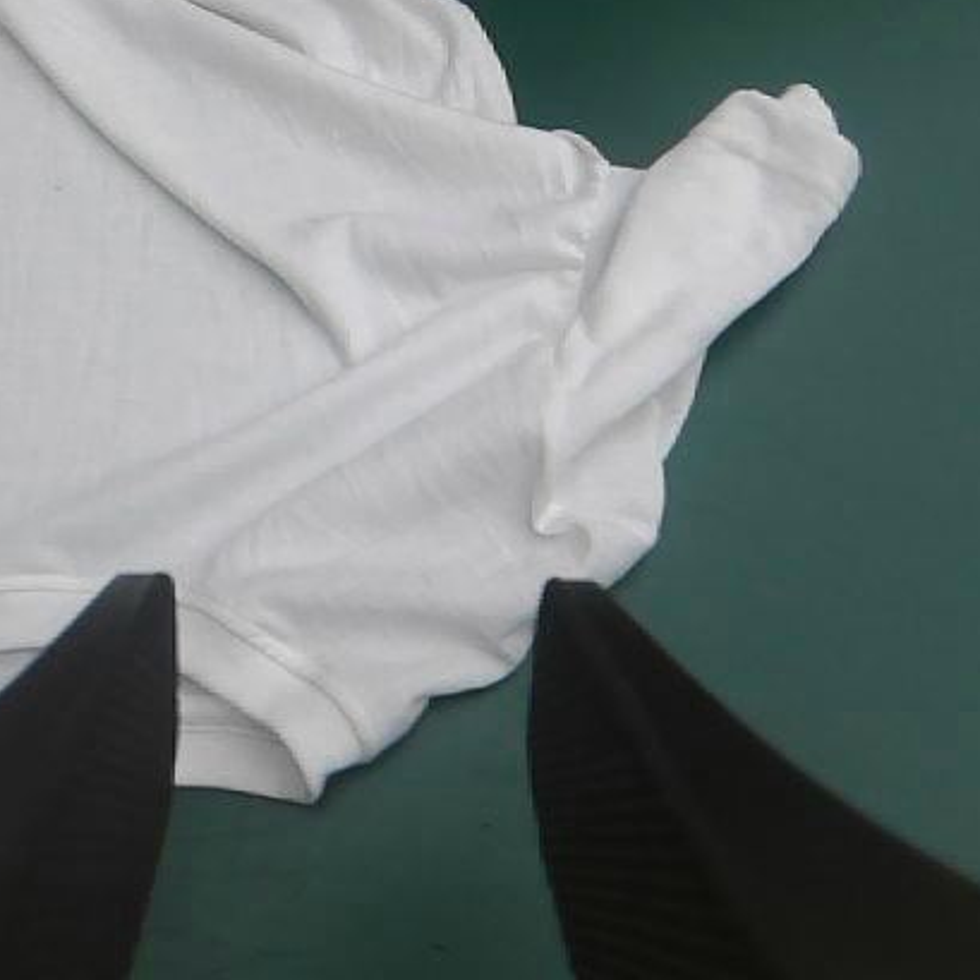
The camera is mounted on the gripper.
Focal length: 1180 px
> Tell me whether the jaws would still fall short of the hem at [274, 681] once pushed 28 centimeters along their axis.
no
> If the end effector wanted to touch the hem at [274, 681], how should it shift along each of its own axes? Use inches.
left: 0.9 inches; down: 5.6 inches; forward: 7.5 inches
